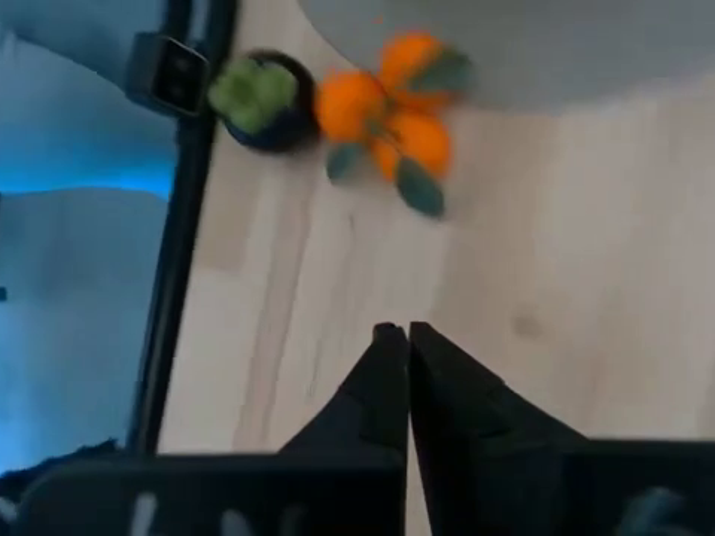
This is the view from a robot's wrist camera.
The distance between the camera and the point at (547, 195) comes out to 0.263 metres.
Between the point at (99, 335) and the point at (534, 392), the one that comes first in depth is the point at (534, 392).
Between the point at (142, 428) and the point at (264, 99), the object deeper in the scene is the point at (142, 428).
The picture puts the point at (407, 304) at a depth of 0.292 metres.
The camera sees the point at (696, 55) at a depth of 0.238 metres.
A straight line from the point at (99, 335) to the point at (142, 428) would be 1.437 metres long.
